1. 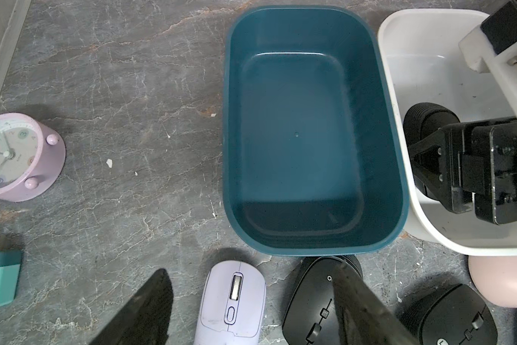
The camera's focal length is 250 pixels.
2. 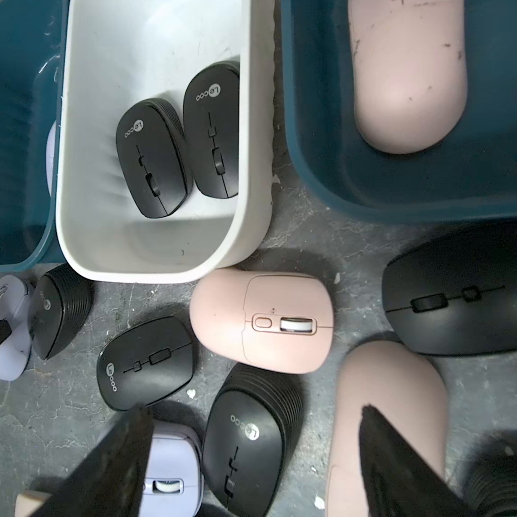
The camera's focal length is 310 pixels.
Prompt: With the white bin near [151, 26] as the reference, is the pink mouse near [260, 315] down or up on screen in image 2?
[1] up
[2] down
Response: 2

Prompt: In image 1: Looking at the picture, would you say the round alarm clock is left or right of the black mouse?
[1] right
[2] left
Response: 2

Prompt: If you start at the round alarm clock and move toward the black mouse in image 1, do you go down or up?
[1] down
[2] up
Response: 1

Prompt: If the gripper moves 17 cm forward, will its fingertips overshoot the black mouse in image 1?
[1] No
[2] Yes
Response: 2

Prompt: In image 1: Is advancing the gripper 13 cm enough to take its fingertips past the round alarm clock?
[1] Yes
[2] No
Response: 2

